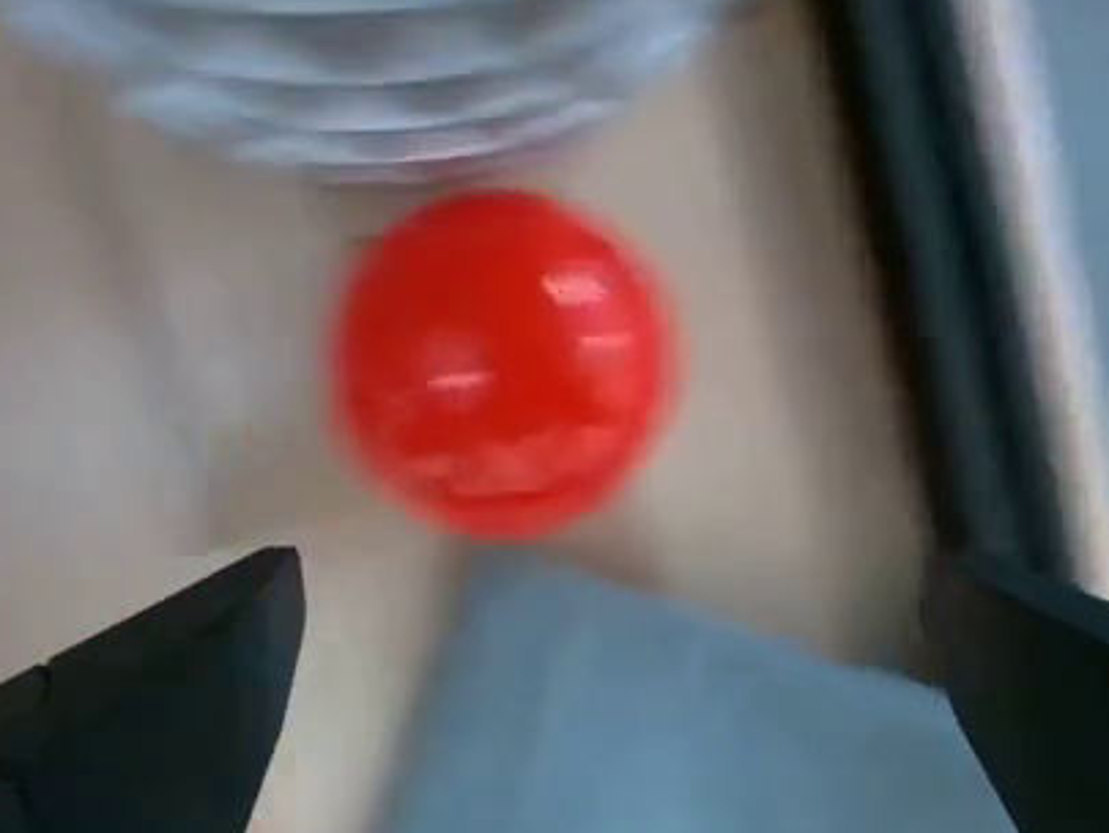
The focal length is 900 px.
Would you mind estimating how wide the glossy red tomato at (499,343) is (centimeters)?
5.0 cm
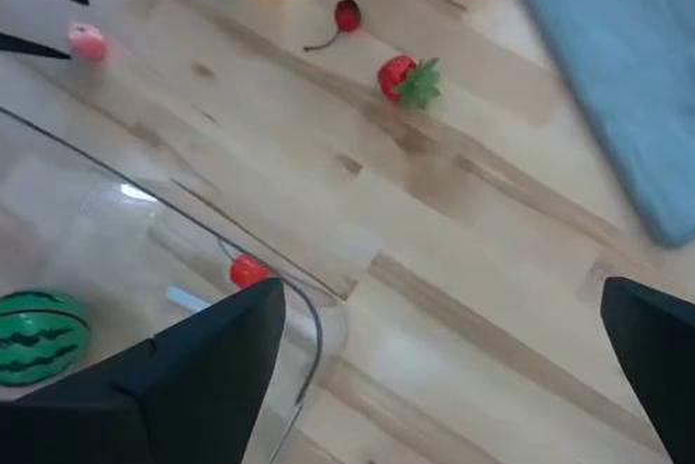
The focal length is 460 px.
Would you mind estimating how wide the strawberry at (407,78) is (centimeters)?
4.1 cm
